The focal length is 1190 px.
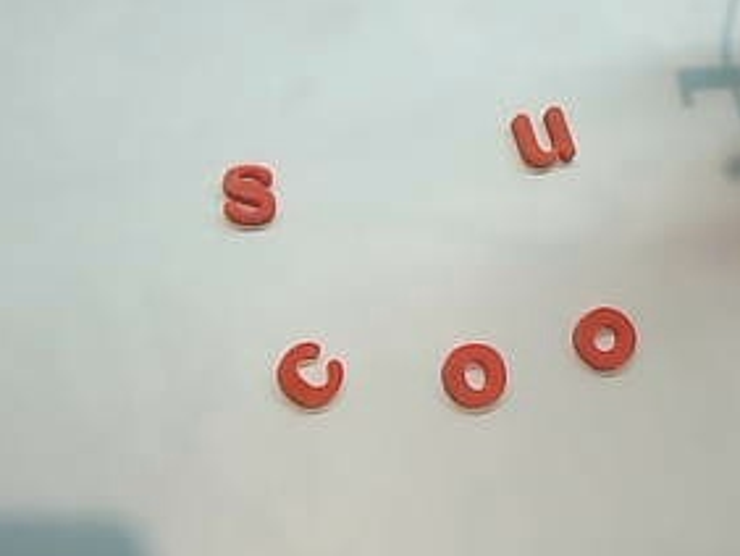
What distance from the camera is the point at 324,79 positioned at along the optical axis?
0.49 m

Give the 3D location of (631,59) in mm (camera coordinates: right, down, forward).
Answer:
(113, -95, 508)

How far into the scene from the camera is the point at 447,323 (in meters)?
0.46

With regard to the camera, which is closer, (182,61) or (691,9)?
(182,61)

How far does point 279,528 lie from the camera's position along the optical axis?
1.406 feet

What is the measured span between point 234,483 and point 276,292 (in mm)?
74

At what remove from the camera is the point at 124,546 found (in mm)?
421

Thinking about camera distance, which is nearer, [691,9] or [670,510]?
[670,510]

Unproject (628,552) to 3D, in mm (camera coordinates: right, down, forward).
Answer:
(97, 103, 441)

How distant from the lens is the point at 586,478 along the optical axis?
17.64 inches

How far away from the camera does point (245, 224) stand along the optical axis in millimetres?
462

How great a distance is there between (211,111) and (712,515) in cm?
25.1

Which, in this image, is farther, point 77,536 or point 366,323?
point 366,323

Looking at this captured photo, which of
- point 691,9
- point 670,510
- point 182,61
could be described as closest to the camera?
point 670,510

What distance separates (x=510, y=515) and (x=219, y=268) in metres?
0.14

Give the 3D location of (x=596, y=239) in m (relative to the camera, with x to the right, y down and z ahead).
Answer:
(0.093, -0.016, 0.480)

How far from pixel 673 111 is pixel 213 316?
0.21 metres

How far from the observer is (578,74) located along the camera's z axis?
50.3 cm

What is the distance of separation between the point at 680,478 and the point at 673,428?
2.0 cm

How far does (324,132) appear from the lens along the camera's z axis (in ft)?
1.57

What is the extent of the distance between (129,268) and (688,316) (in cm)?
22.0

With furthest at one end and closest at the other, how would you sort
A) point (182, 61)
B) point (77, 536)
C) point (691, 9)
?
point (691, 9), point (182, 61), point (77, 536)

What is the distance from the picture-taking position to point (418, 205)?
47.4 centimetres
